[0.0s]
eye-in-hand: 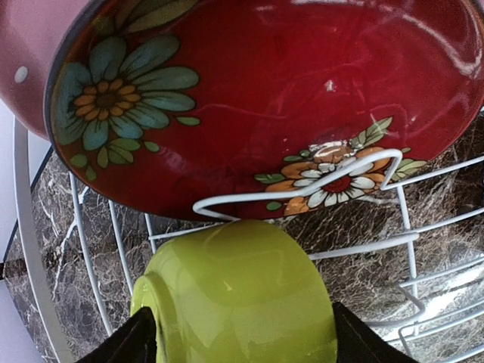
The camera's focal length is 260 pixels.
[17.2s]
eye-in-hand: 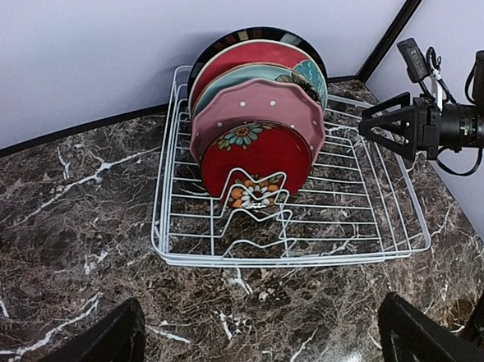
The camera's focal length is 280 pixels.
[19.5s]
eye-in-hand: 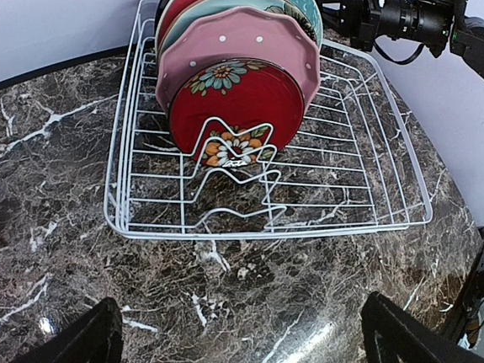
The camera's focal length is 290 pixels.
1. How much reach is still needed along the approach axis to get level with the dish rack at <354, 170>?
about 36.6 centimeters
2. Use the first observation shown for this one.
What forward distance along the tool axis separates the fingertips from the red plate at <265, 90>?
about 1.3 centimeters
